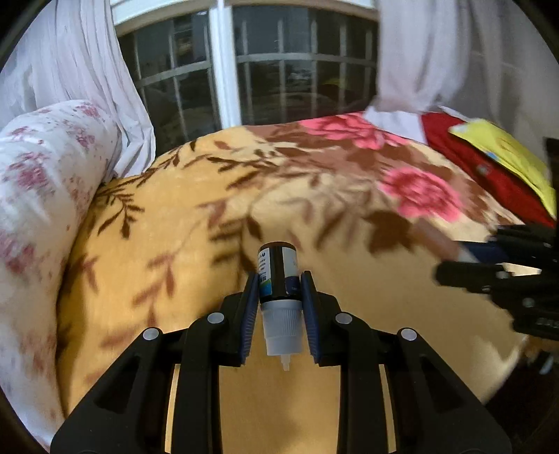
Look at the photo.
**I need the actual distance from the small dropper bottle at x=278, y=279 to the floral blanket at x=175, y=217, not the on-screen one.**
27.1 centimetres

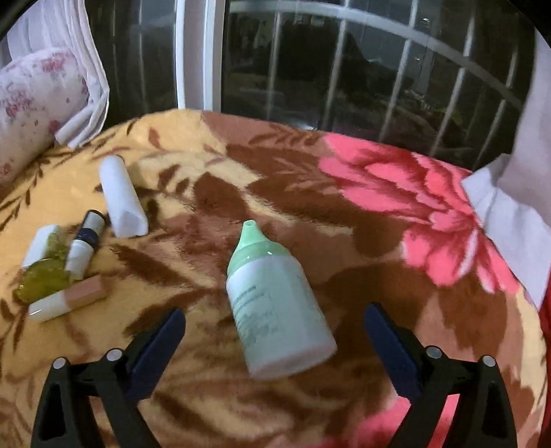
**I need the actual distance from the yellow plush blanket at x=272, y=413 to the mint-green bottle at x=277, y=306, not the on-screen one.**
6.5 centimetres

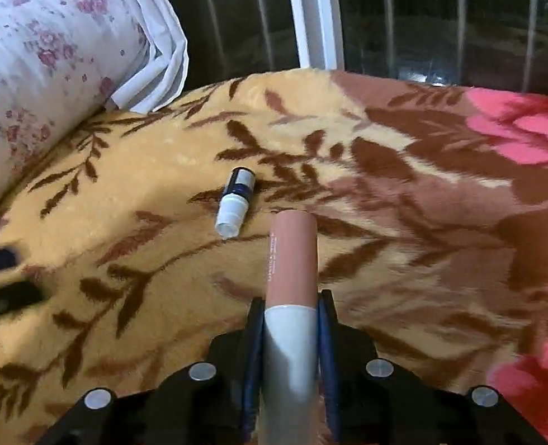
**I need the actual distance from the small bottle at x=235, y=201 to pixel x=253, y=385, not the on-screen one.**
19.9 centimetres

